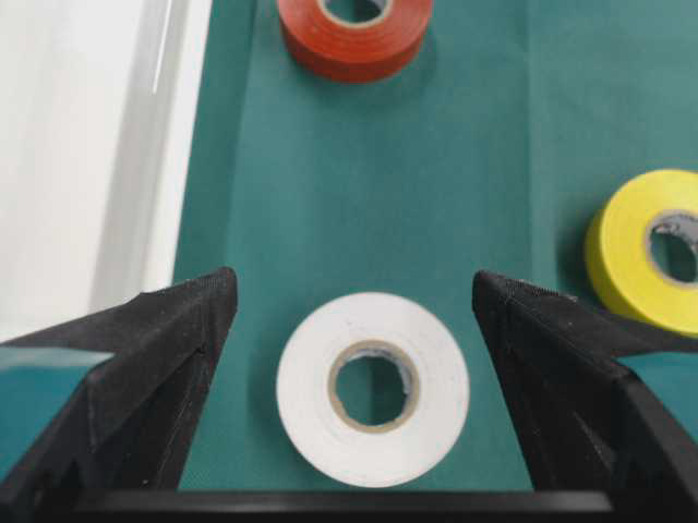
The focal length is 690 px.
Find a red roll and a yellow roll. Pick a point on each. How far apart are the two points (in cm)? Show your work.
Red roll: pixel (343, 51), depth ≈ 32.4 cm
Yellow roll: pixel (658, 202), depth ≈ 30.6 cm
Difference in the image plane ≈ 15.7 cm
Depth difference = 32.4 - 30.6 = 1.8 cm
Straight-line distance = √(difference in the image plane² + depth difference²) = √(15.7² + 1.8²) = 15.8 cm
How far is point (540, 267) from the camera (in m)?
0.31
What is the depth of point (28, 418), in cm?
9.0
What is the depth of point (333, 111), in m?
0.33
